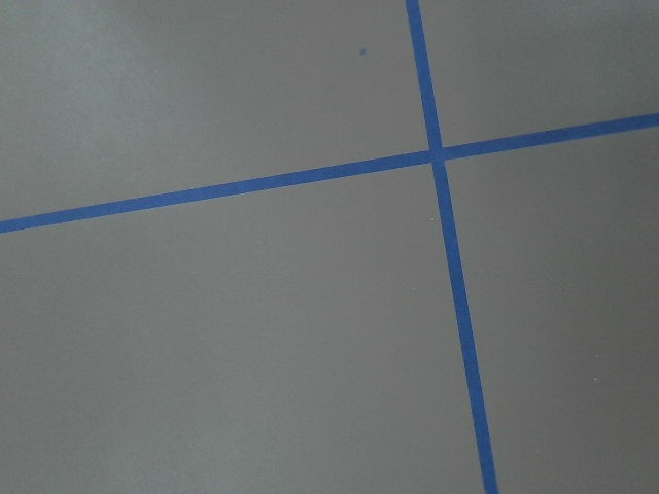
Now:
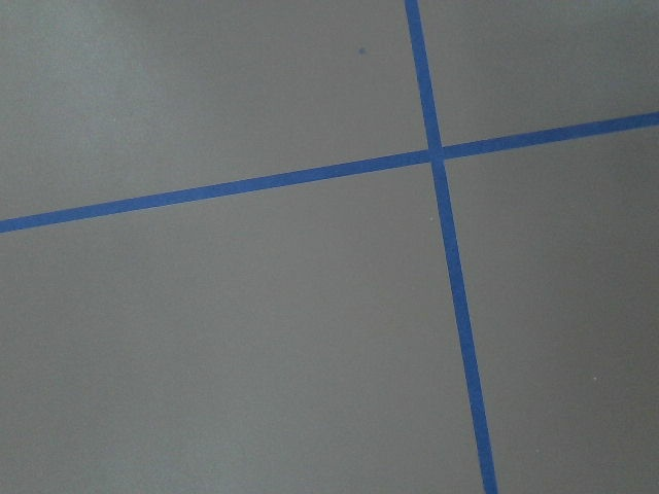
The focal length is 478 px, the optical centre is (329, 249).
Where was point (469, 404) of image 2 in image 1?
[469, 405]
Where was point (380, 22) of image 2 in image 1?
[381, 22]
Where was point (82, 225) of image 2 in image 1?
[84, 226]
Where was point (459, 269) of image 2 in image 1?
[460, 269]
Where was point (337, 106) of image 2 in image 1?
[338, 107]
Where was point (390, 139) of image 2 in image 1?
[391, 140]
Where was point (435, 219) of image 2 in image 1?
[435, 220]
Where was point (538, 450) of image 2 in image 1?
[538, 450]
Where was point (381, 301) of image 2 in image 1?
[382, 301]
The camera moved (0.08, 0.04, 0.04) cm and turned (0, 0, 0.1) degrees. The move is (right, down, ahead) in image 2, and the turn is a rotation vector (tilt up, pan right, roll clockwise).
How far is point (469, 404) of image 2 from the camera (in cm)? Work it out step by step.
In image 1: (469, 405)
Lens distortion: small
With the camera's turn undone = (469, 405) rotated by (0, 0, -0.1) degrees = (469, 405)
Parallax in y = 405 - 404 = 1 px, too small to triangulate
Estimated depth ~ 35.7 cm
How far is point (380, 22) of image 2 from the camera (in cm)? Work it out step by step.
In image 1: (381, 22)
Lens distortion: small
With the camera's turn undone = (381, 22) rotated by (0, 0, -0.1) degrees = (381, 22)
Parallax in x = 381 - 380 = 1 px, too small to triangulate
Estimated depth ~ 37.5 cm
